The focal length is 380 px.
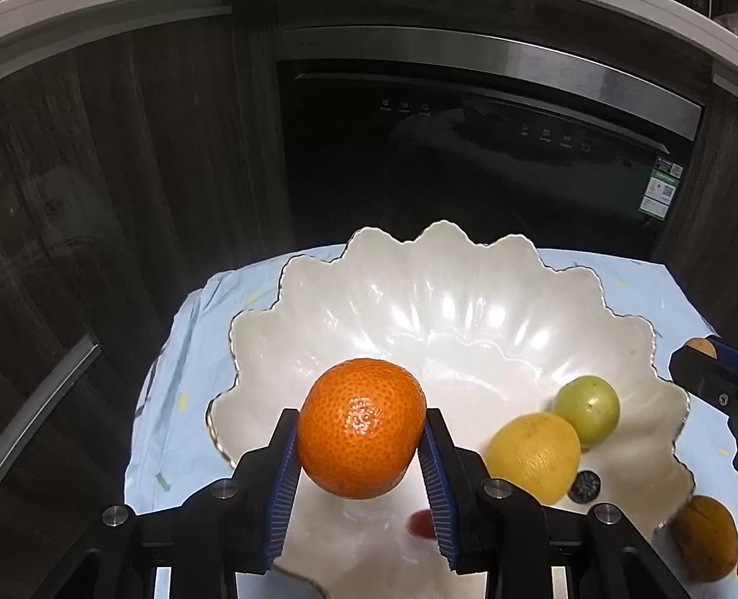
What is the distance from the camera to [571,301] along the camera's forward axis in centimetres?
25.9

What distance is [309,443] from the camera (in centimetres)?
9.4

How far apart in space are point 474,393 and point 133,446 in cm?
24.3

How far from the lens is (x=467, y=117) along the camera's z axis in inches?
17.04

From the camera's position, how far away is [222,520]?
0.200 ft

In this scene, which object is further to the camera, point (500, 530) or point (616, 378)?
point (616, 378)

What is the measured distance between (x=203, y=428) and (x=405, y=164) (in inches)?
17.13

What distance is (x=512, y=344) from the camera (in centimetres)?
27.7

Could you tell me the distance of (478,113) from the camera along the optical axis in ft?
1.392

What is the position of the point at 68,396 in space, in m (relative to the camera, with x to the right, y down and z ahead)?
(-0.358, 0.110, 0.331)

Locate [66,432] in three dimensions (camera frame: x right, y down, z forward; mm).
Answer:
(-370, 156, 327)

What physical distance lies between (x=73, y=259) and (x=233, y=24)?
0.387 meters

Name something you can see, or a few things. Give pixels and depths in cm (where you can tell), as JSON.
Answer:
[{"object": "green fruit", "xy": [586, 411], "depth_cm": 19.0}, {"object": "blueberry", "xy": [585, 486], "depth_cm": 18.0}, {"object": "bowl", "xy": [426, 299], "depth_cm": 28.4}, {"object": "dull yellow-brown fruit", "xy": [705, 538]}, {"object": "red cherry tomato", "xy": [421, 522], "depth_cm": 17.3}, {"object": "cloth", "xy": [640, 287], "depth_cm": 34.4}]

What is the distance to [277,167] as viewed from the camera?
59.2 centimetres

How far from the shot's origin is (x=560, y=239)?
487 mm

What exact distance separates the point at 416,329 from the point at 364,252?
0.069 metres

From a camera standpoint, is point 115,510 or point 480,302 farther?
point 480,302

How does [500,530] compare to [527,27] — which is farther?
[527,27]
